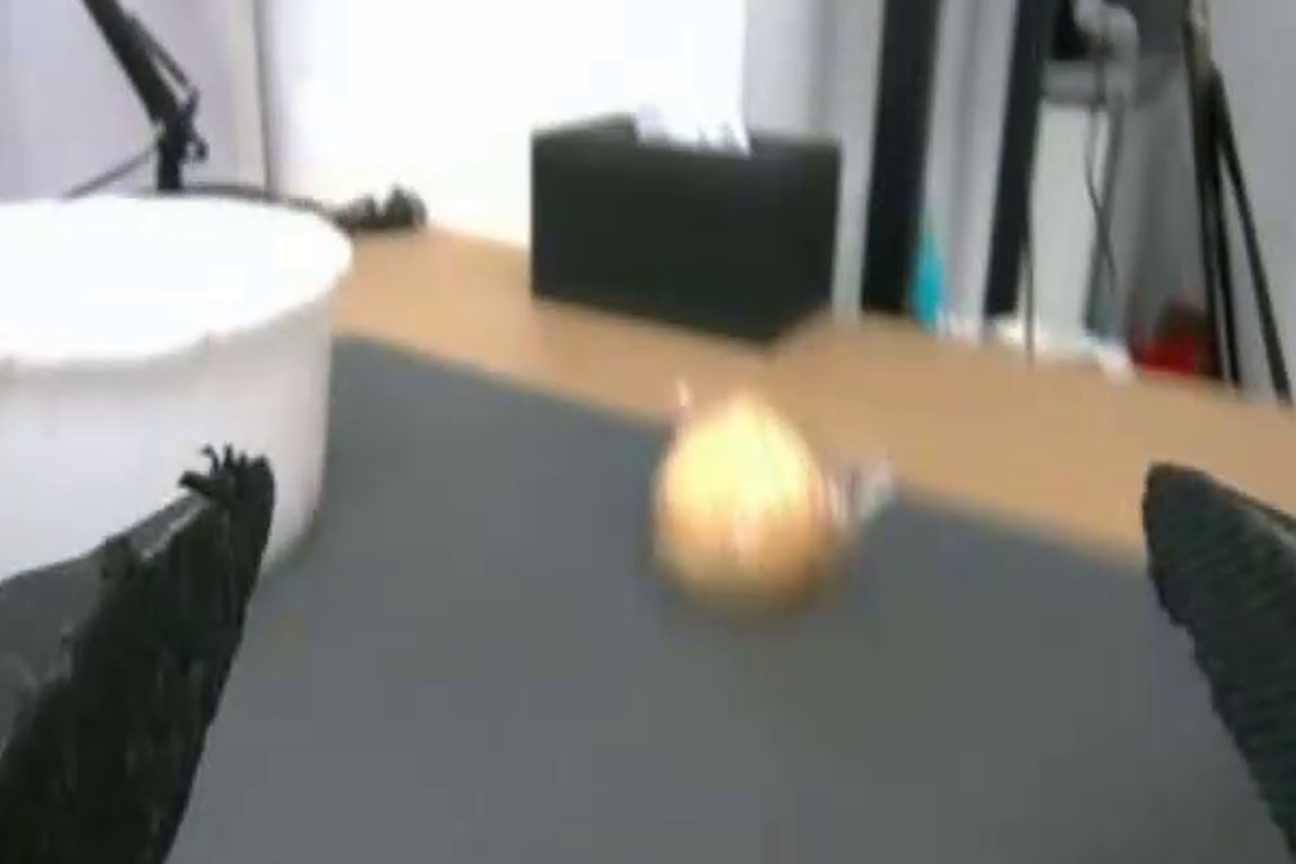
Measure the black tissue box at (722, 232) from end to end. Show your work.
True span ≈ 22.5 cm
Opposite edges: (532, 209), (832, 246)
Span in pixels = √((832 − 532)² + (246 − 209)²) = 302 px
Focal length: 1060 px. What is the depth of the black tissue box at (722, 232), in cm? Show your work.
Depth = focal length × true span ÷ span in pixels = 1060 × 22.5 ÷ 302 = 79.0 cm
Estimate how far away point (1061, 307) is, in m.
1.796
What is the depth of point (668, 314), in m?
0.760
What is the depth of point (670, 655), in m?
0.417
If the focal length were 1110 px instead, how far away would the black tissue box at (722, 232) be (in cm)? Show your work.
Depth = focal length × true span ÷ span in pixels = 1110 × 22.5 ÷ 302 = 82.7 cm
